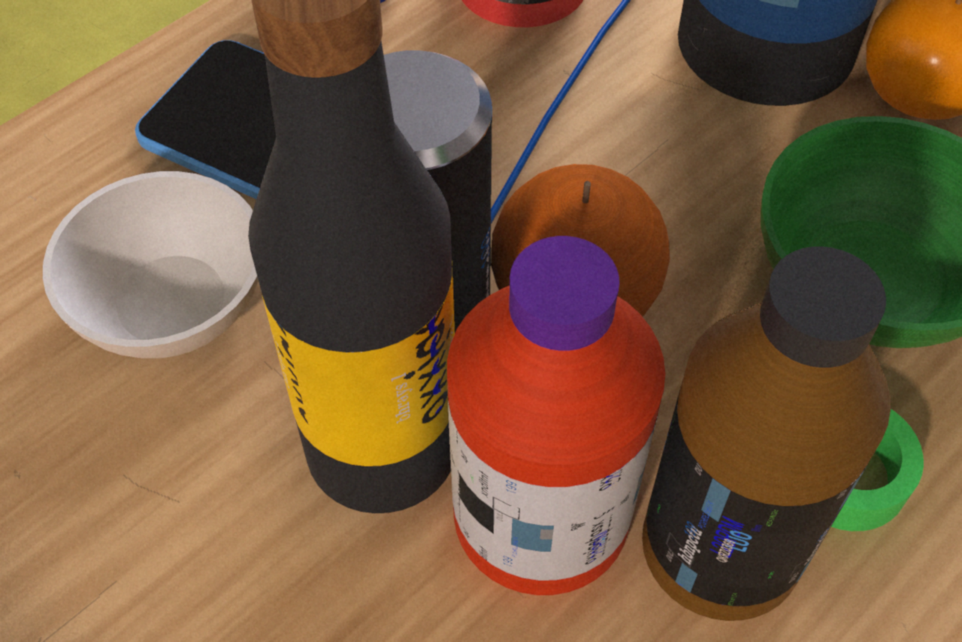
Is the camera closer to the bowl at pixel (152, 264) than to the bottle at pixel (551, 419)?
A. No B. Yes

A

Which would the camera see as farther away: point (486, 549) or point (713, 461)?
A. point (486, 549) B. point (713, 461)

A

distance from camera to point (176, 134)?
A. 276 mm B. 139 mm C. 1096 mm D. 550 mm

D

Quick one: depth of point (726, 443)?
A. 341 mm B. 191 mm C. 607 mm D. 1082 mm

A

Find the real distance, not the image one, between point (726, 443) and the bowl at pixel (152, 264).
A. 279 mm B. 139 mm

A

